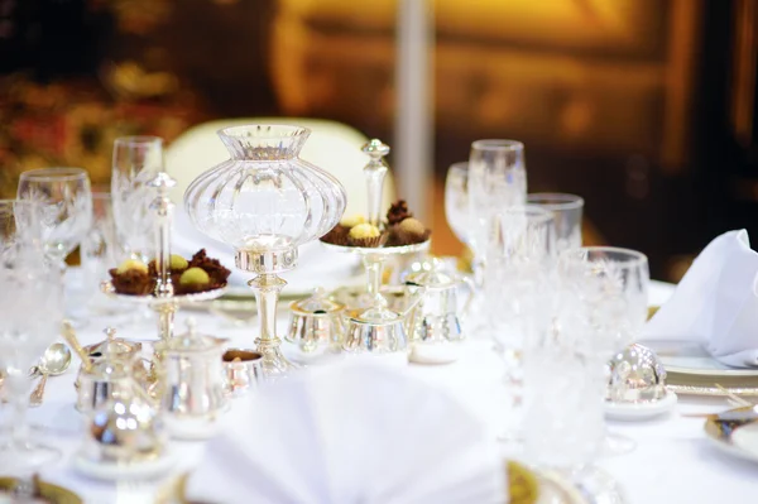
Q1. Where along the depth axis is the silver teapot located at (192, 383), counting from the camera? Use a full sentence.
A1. The silver teapot located at (192, 383) has a depth from the camera of 1.73 meters.

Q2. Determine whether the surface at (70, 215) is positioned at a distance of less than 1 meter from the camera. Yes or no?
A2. no

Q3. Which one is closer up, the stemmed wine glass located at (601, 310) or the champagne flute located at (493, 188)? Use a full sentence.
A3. Comparing the stemmed wine glass located at (601, 310) with the champagne flute located at (493, 188), the nearer to the camera is the stemmed wine glass.

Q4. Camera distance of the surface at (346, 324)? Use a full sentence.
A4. The surface at (346, 324) appears at a camera distance of 2.00 meters.

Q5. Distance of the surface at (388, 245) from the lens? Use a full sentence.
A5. The range from the camera to the surface at (388, 245) is 2.07 meters.

